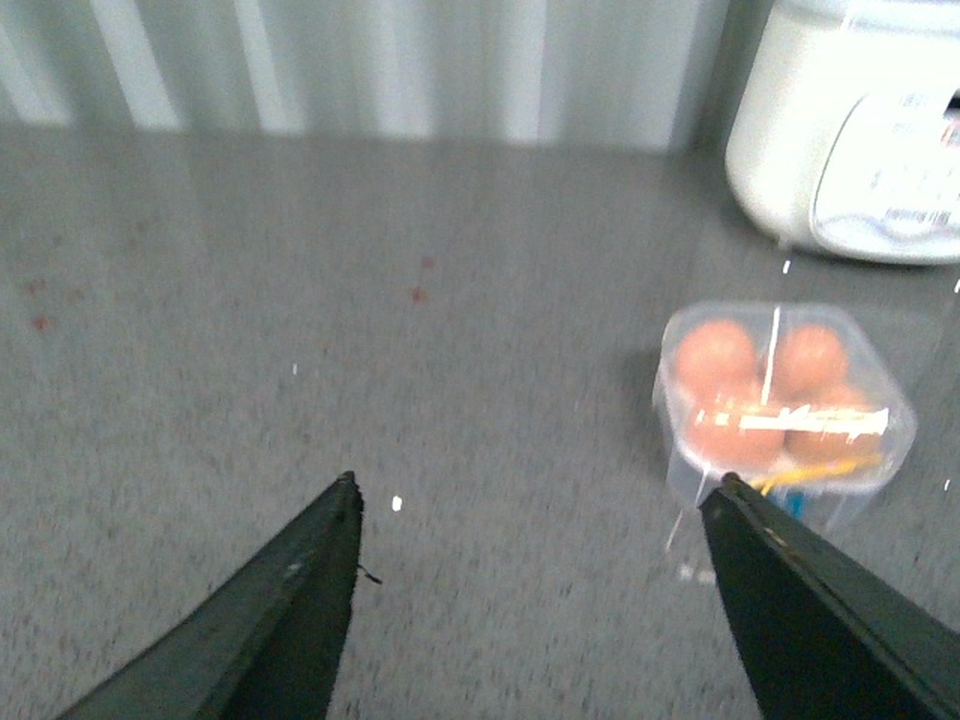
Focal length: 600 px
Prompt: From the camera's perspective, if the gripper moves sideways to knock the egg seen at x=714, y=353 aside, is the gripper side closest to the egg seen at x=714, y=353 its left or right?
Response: right

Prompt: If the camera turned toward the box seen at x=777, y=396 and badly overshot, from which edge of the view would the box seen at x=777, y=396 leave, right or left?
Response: left

